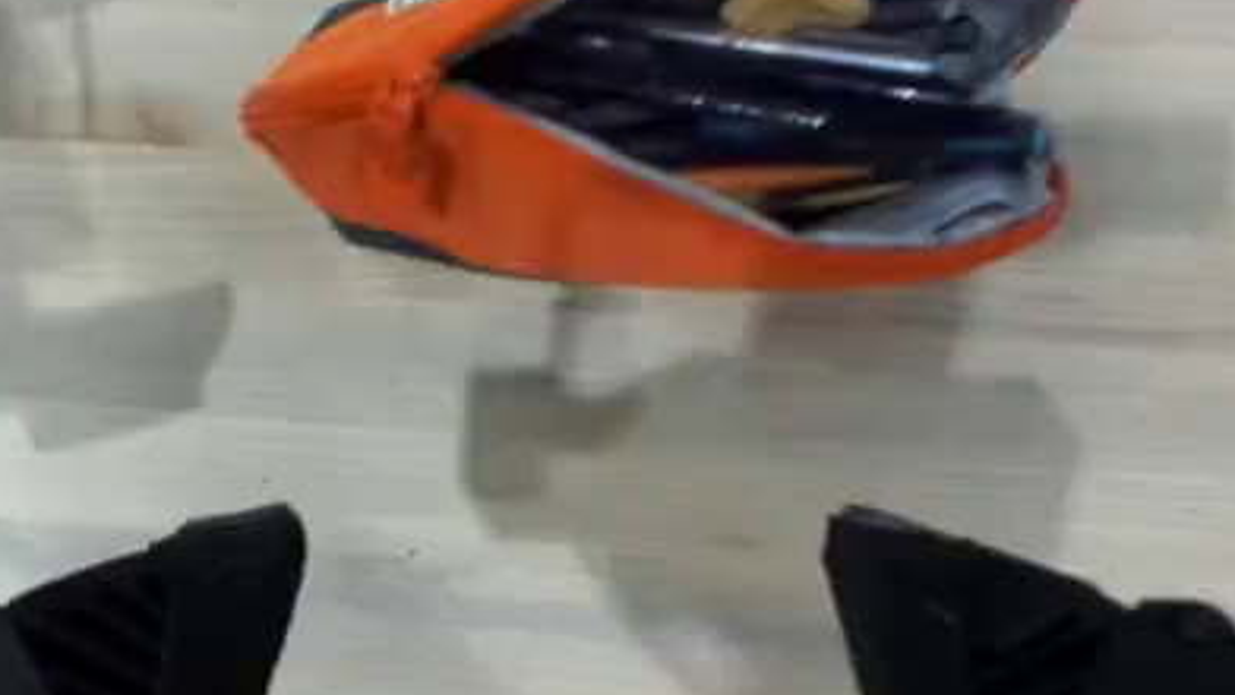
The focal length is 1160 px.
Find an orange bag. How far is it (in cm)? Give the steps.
Position in the image: (668, 93)
Opposite edges: (247, 96), (1006, 96)
Size in pixels = 1006 - 247 = 759 px
True size: about 21.2 cm
Depth = focal length * true size / size in pixels = 1160 * 21.2 / 759 = 32.4 cm
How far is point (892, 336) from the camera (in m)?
0.37
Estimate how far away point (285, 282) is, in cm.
39.6
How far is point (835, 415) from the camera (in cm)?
37.7
